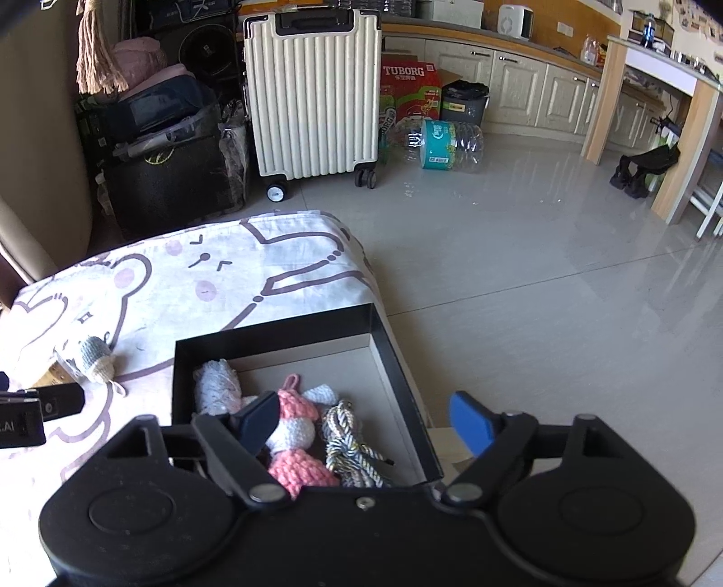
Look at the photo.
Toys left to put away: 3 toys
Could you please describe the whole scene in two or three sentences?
A black-rimmed open box holding a pink and white knitted toy, a twisted cord and a clear plastic item sits on a surface covered with a cartoon-patterned cloth, with black gripper parts in the foreground. Behind it, a pale ribbed suitcase, a large plastic bottle and a red box stand on a shiny tiled floor. Cream cabinets with a wooden-edged countertop line the back of the room.
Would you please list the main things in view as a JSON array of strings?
["black-rimmed open box", "pink and white knitted toy", "twisted cord", "grey crochet toy", "patterned cloth", "pale ribbed suitcase", "large plastic bottle", "red box", "cream cabinets", "tiled floor", "black gripper"]
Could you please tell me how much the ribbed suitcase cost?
I'm sorry, but the photo can't show what the suitcase cost.
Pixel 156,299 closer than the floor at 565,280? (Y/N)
Y
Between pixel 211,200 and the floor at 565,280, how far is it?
94 centimetres
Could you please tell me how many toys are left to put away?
There are 3 toys left to put away.
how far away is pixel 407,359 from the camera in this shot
57 centimetres
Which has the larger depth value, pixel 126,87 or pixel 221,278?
pixel 126,87
